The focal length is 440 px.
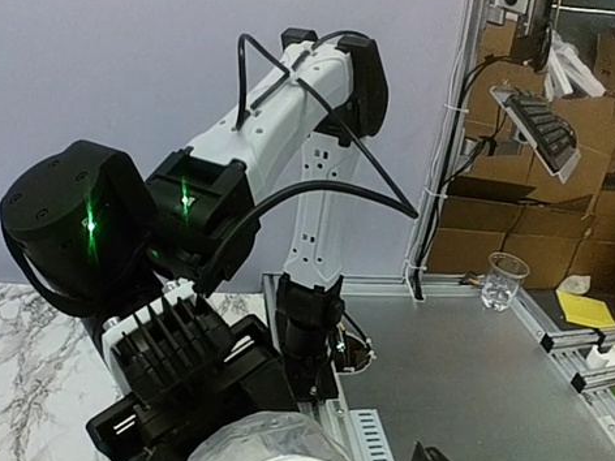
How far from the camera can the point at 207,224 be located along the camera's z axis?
0.811 feet

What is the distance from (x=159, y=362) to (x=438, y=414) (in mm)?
526

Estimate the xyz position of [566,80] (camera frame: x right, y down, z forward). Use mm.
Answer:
(1393, -812, 2000)

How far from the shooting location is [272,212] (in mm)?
773

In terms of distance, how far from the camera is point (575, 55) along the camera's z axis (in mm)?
1968

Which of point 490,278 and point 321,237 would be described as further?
point 490,278

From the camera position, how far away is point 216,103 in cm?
66.5

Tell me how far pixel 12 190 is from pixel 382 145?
63.1cm

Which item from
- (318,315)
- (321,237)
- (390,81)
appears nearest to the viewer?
(321,237)

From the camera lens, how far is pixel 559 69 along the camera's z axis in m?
1.976

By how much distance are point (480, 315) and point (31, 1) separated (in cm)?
96.1

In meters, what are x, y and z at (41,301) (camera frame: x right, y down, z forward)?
(-0.451, 0.118, 0.645)

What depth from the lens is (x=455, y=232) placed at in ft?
7.137

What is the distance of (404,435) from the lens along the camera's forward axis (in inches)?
20.48

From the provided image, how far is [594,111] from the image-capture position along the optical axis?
6.635 feet

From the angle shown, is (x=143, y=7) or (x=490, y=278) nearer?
(x=143, y=7)

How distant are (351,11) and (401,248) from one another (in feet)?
1.463

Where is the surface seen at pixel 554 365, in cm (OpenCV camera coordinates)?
(44.3, 23.5, 67.6)

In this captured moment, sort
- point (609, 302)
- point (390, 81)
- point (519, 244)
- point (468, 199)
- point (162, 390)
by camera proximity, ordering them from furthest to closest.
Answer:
point (609, 302) > point (519, 244) > point (468, 199) > point (390, 81) > point (162, 390)

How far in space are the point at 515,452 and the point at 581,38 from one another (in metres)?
2.532

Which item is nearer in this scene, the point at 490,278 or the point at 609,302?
the point at 490,278

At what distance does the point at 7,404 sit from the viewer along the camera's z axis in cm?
44.7

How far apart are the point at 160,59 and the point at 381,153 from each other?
39.6cm
